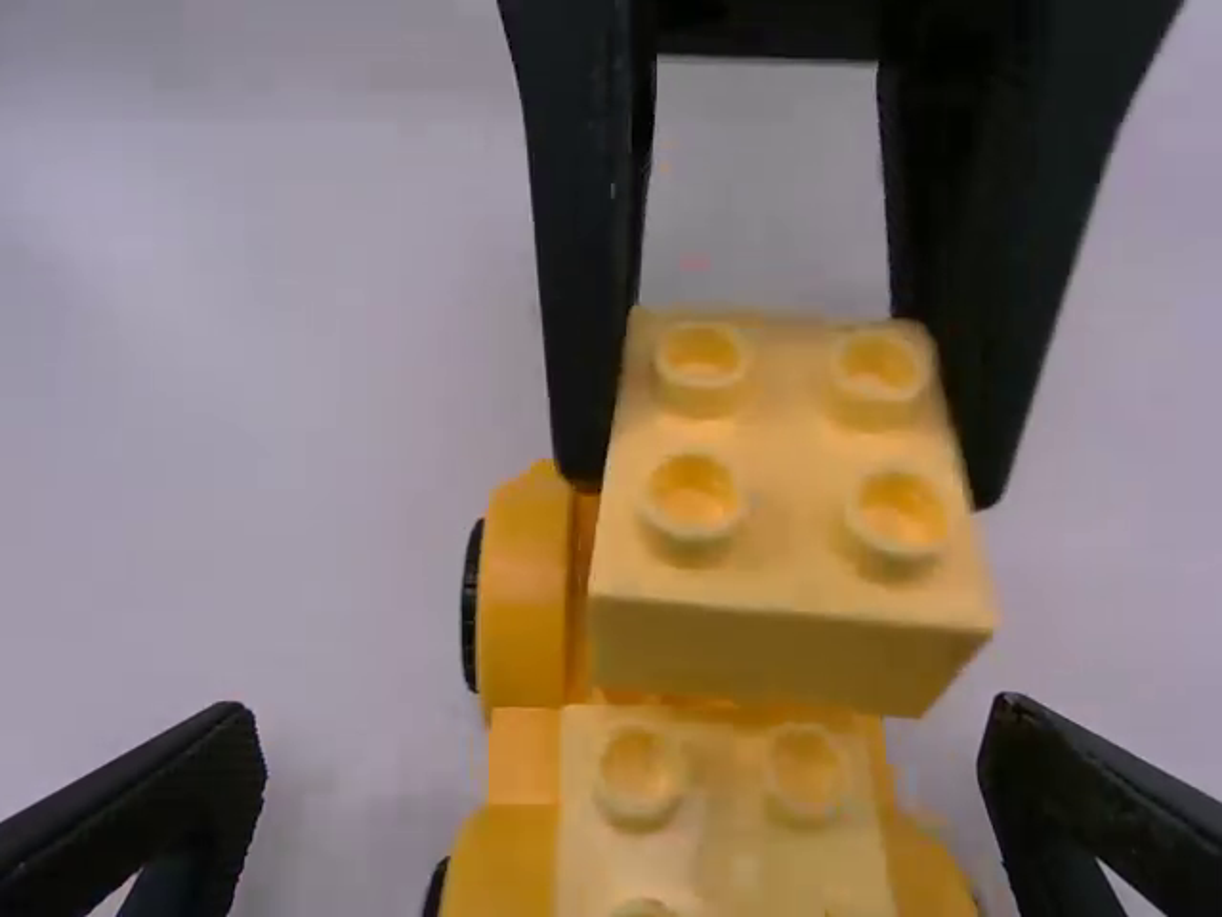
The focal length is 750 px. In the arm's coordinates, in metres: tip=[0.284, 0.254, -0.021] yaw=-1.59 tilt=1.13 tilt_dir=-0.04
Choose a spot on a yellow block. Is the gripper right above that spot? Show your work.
Yellow block: pixel (787, 553)
Spot straight below the gripper: (618, 741)
Offset right in the picture ≈ 0.013 m
Offset up in the picture ≈ 0.002 m
Picture right, in the arm's axes = (cos(yaw), sin(yaw)) = (cos(-1.59), sin(-1.59)) = (-0.019, -1.000)
Picture up, in the arm's axes = (-sin(yaw), cos(yaw)) = (1.000, -0.019)
Move = offset right * picture right + offset up * picture up = 0.013 * (-0.019, -1.000) + 0.002 * (1.000, -0.019) = (0.002, -0.013) m
Target = tip + move = (0.284, 0.254) + (0.002, -0.013) = (0.286, 0.241) m
Length of the move = sqrt(0.002^2 + (-0.013)^2) = 0.013 m
Lined up (within 0.02 m)? 0.013 < 0.02, so yes
